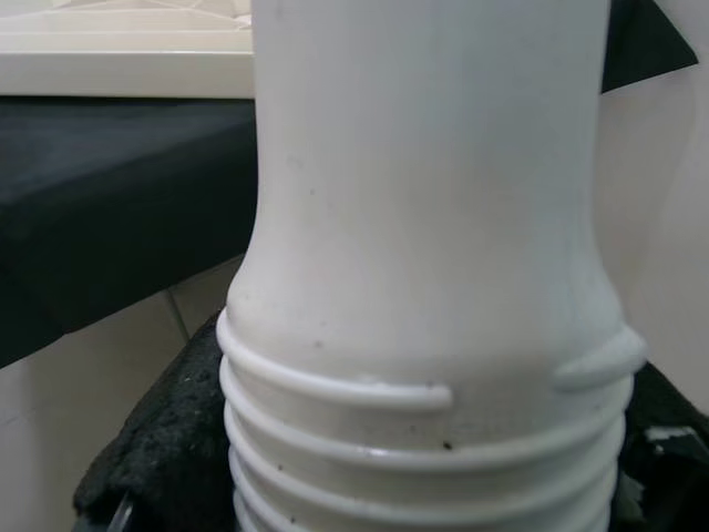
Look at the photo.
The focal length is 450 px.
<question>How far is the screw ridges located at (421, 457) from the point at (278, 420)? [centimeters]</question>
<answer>1.8 cm.</answer>
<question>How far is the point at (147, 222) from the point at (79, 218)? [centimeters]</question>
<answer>4.3 cm.</answer>
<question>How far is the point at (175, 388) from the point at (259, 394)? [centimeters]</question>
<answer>1.5 cm.</answer>
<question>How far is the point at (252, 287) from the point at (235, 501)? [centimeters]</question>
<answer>3.1 cm.</answer>
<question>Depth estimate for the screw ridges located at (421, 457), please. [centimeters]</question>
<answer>5.6 cm.</answer>
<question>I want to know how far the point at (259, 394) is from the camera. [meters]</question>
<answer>0.058 m.</answer>
